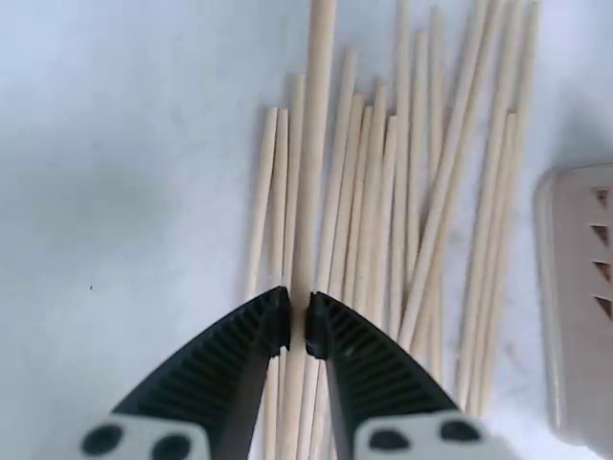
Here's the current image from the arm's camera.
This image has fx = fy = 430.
**From the camera's viewpoint, is the surface at (x=558, y=361) closer in than the surface at (x=11, y=412)?**
No.

**I want the one farther from the camera, the surface at (x=586, y=24) or the surface at (x=51, y=69). Reply in plain English.**
Farther: the surface at (x=586, y=24)

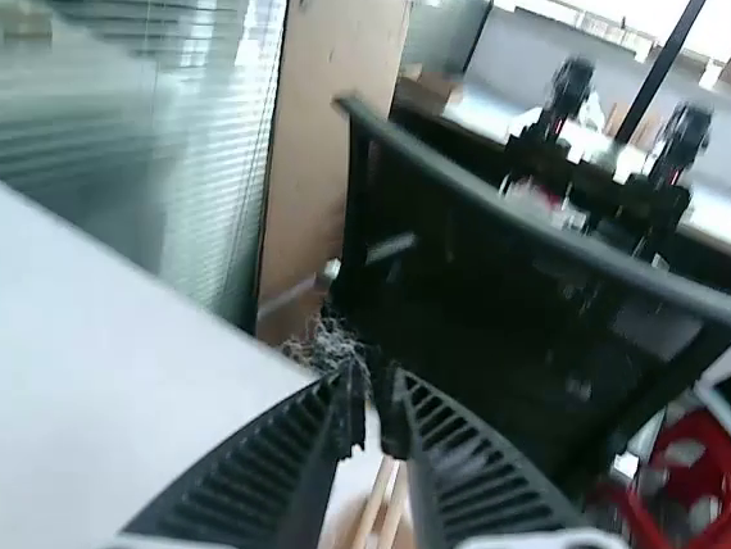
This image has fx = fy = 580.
**From the camera's viewpoint, is the surface at (x=539, y=494) closer in than the surface at (x=654, y=282)?**
Yes.

**I want the one farther from the camera, the surface at (x=267, y=488) or the surface at (x=201, y=321). Reply in plain English.**
Farther: the surface at (x=201, y=321)

